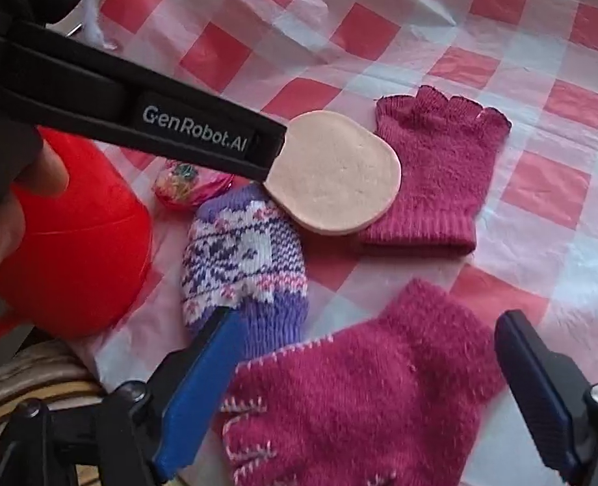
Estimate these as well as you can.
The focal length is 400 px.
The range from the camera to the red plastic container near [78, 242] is 219 mm.
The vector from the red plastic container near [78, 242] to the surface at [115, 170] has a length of 69 mm.
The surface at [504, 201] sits 237 mm from the camera.
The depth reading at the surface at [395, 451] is 170 mm.
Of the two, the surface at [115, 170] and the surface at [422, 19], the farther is the surface at [422, 19].
